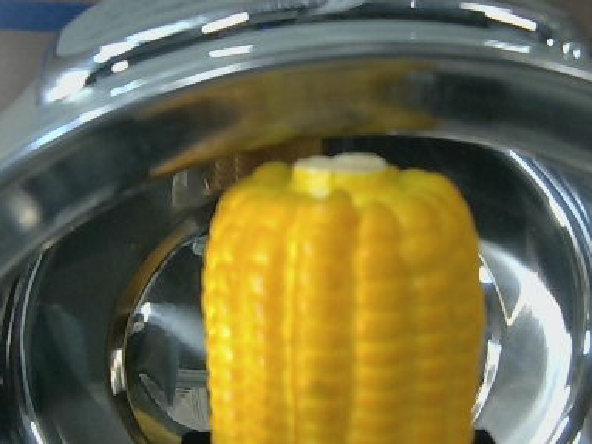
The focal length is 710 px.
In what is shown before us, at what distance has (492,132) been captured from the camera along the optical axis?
13.5 cm

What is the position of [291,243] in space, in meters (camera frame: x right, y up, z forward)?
(-0.001, -0.004, 0.124)

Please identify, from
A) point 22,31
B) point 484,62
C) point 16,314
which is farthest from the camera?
point 22,31

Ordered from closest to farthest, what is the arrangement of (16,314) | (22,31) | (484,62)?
(484,62) → (16,314) → (22,31)

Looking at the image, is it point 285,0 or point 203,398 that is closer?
point 285,0

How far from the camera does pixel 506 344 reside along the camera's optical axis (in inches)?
9.65

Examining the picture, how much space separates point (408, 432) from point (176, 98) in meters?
0.074

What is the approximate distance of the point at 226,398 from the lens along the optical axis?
136 millimetres

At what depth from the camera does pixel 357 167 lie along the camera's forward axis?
13.4cm

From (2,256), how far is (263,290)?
0.048 meters

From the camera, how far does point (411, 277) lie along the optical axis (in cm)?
12.5

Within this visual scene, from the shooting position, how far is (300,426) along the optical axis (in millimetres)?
131

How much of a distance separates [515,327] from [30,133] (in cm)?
17.5

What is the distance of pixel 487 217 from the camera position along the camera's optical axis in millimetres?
223

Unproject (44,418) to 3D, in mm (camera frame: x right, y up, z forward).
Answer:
(-77, -60, 218)

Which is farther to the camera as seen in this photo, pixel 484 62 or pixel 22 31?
pixel 22 31

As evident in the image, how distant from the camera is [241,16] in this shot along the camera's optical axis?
133mm

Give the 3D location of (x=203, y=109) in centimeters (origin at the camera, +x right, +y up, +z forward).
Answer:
(-1.6, 2.0, 12.6)

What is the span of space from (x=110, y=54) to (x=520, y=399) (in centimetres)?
18.3

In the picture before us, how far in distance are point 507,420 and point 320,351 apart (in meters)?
0.149

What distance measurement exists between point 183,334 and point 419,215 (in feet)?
0.410

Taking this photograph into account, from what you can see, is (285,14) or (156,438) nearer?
(285,14)

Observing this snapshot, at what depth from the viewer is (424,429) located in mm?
133
